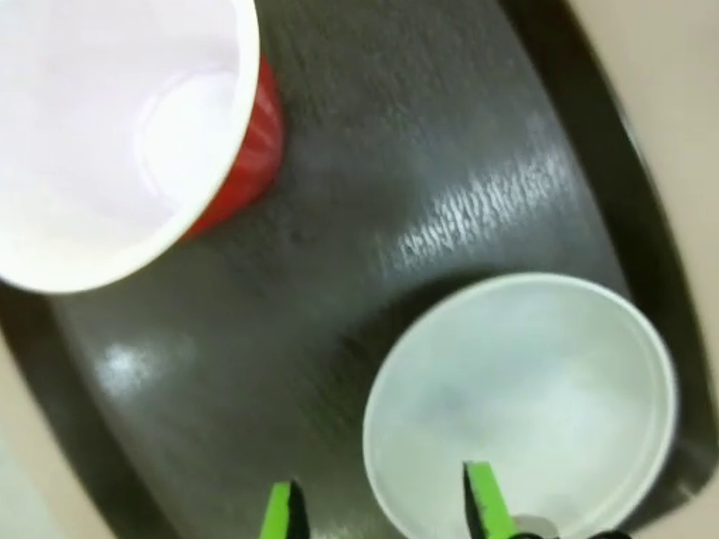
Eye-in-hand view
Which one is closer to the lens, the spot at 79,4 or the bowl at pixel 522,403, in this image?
the spot at 79,4

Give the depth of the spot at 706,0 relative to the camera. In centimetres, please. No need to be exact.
roughly 19cm

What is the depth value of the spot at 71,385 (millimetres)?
roughly 214mm

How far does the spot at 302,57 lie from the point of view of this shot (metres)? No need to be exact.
roughly 0.19m

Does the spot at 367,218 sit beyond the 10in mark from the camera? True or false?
false

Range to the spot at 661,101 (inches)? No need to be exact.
roughly 8in

